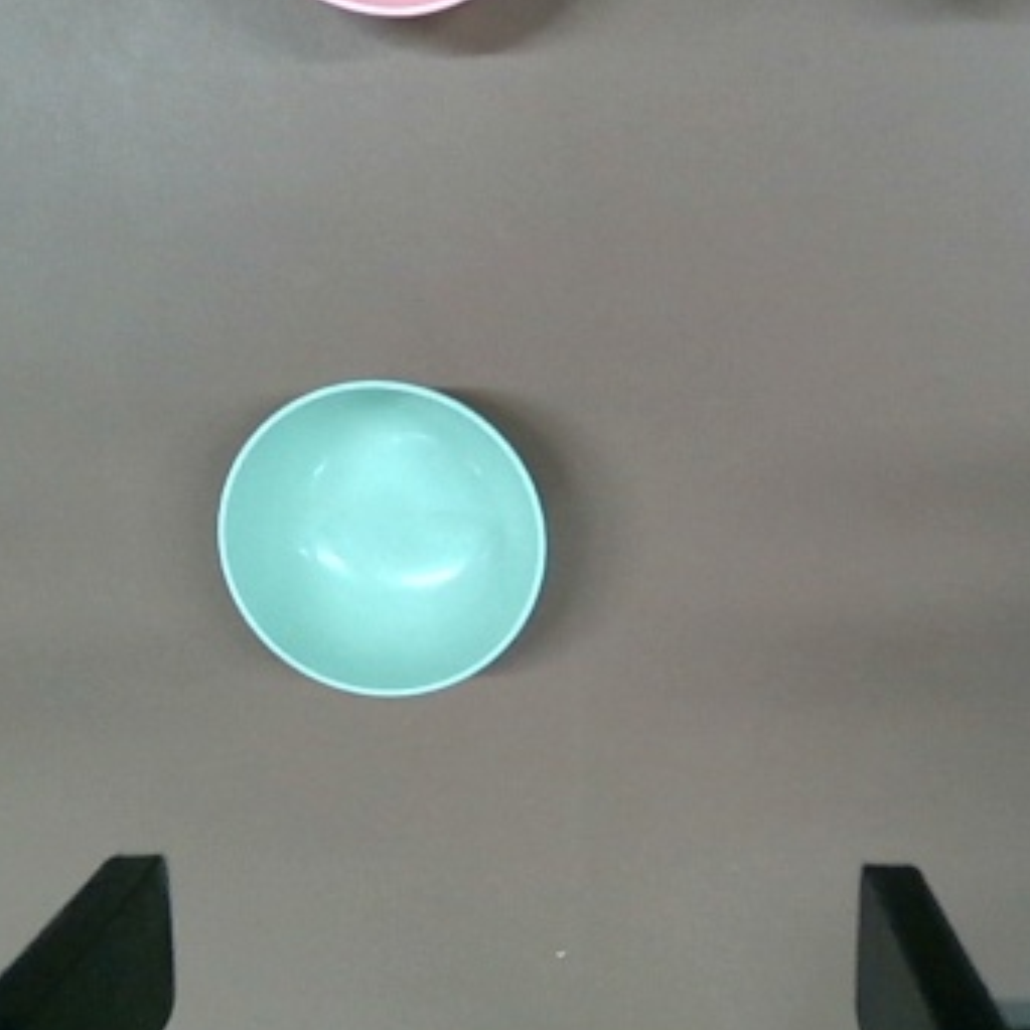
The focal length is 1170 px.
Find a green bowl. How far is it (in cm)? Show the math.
Pixel: (385, 536)
Edges: (218, 539), (545, 539)
Size in the image = 545 - 218 = 327 px
True size ≈ 13.7 cm
Depth = focal length · true size / size in the image = 1170 · 13.7 / 327 = 49.0 cm
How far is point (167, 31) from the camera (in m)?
0.488
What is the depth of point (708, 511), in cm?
52.9
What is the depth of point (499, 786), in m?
0.563
